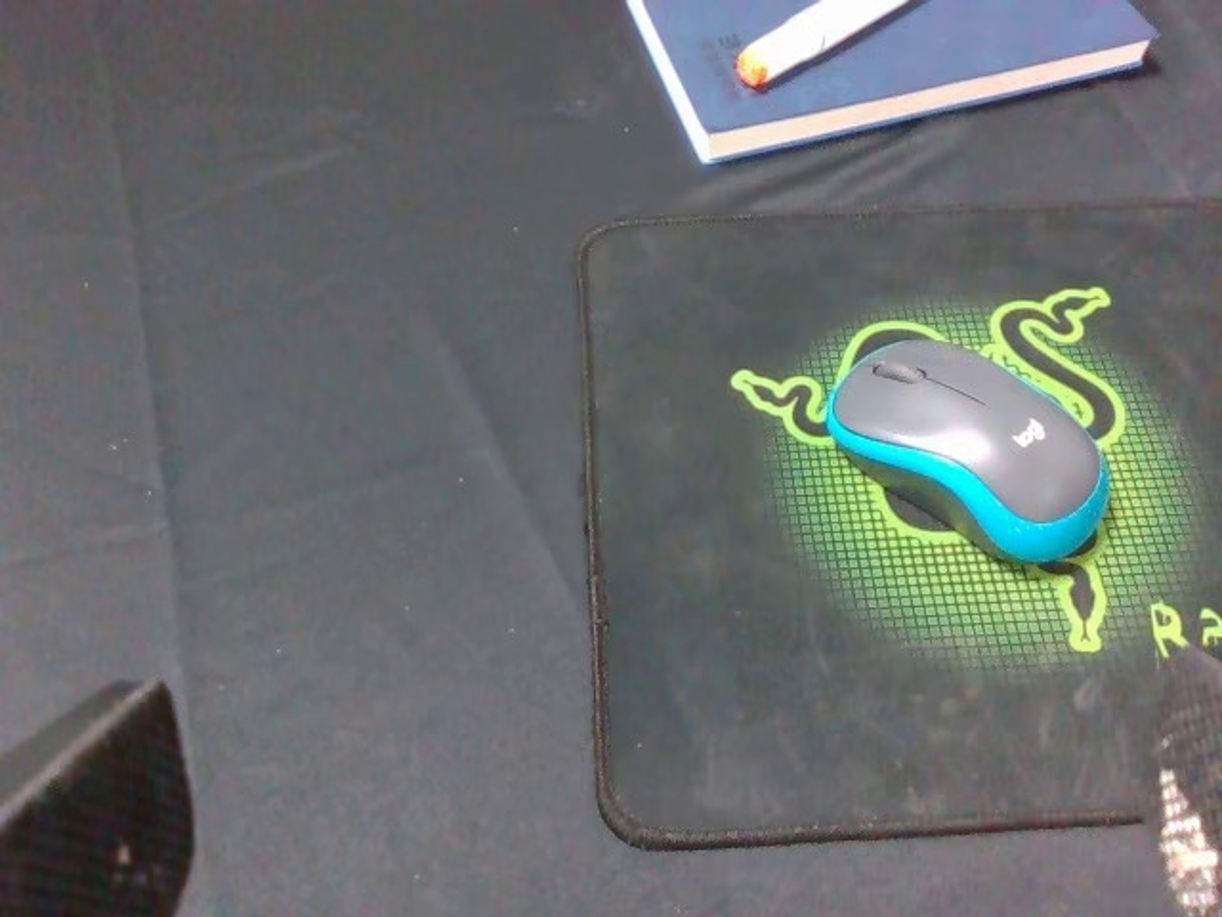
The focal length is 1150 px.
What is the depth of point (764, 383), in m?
0.42
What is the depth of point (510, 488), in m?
0.40
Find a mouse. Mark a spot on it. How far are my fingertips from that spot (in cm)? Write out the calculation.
Where the fingertips would meet: pixel (653, 747), depth ≈ 12.4 cm
Mouse: pixel (948, 428), depth ≈ 36.8 cm
Forward = object depth − fingertip depth = 36.8 − 12.4 = 24.4 cm
Right of the fingertips ≈ 10.0 cm
Down from the fingertips ≈ -4.2 cm
Straight-line distance = √(forward² + right² + down²) = √(24.4² + 10.0² + (-4.2)²) = 26.7 cm
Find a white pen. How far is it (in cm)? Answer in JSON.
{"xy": [833, 29], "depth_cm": 49.3}
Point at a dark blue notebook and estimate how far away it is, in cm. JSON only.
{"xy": [944, 56], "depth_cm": 49.9}
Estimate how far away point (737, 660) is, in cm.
36.6
